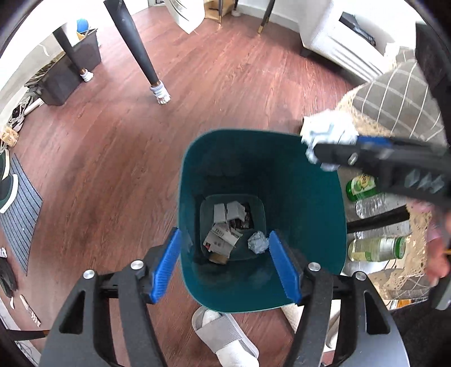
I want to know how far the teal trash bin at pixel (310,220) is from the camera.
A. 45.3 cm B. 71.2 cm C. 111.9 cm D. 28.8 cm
D
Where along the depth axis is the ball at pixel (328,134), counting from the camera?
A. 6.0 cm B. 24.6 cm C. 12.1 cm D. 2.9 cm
C
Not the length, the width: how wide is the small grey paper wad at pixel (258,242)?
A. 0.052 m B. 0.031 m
A
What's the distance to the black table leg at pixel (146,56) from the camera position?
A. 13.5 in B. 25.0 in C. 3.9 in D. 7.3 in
A
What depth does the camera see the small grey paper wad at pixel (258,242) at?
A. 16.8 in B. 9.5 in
A
